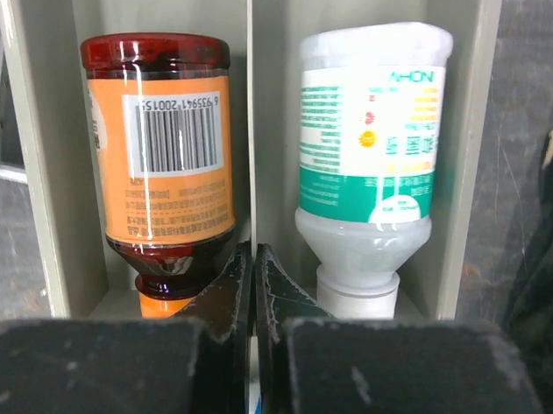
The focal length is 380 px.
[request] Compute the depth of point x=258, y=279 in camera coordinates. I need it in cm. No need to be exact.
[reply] 11
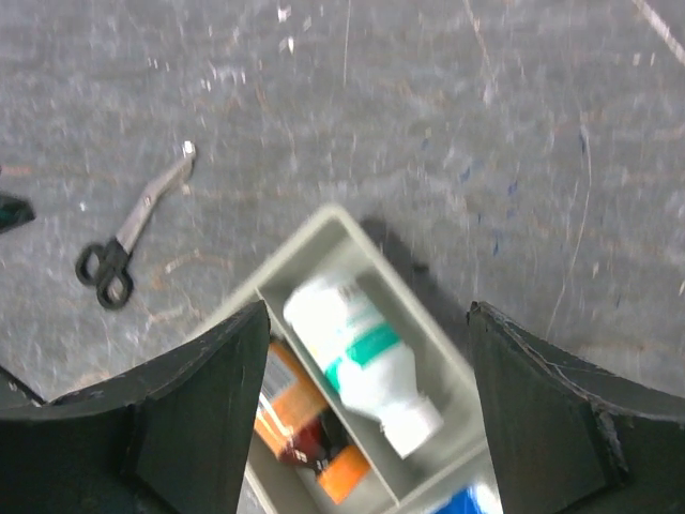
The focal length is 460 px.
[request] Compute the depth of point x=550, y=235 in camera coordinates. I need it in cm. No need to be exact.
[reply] 24
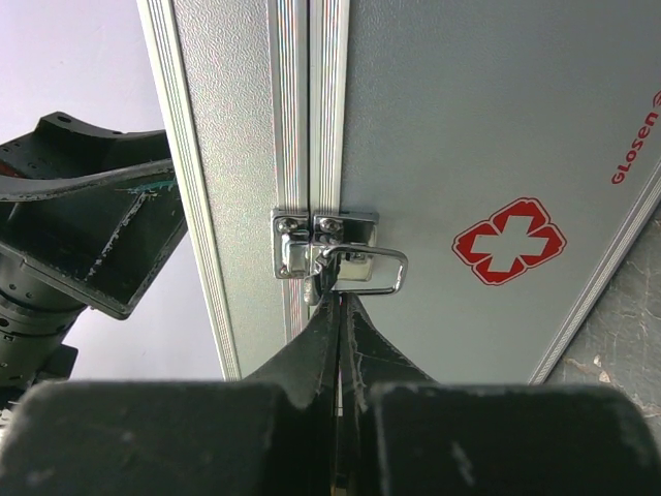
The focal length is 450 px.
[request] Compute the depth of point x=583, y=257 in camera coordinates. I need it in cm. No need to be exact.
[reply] 16
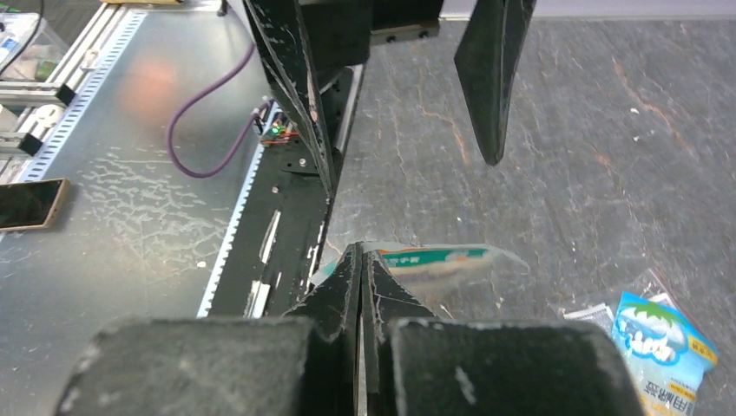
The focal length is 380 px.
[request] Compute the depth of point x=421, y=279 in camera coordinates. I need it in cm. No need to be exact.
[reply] 43
